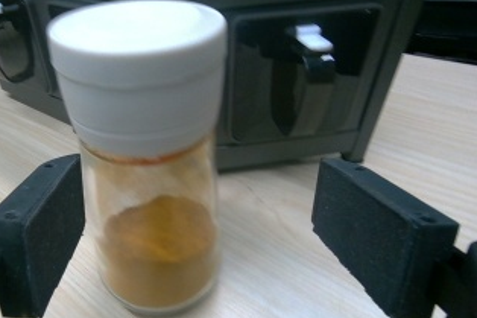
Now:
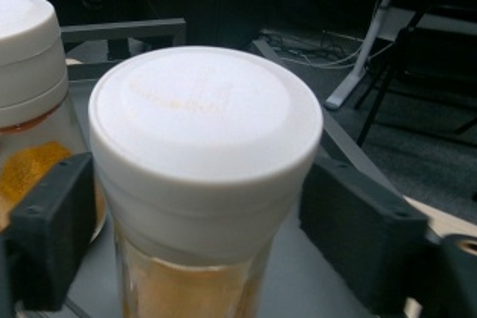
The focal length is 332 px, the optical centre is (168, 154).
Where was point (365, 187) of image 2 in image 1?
on the gripper
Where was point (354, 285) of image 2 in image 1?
on the gripper
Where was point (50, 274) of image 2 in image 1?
on the gripper
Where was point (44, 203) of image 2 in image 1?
on the gripper
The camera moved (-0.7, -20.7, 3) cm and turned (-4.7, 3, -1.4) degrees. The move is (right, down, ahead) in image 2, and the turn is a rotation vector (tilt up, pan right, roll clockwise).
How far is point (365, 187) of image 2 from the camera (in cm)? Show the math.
In image 1: it moves with the camera, so can't triangulate
Depth by eye ~ 7.5 cm
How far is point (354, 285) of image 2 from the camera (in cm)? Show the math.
In image 1: it moves with the camera, so can't triangulate
Depth by eye ~ 7.5 cm
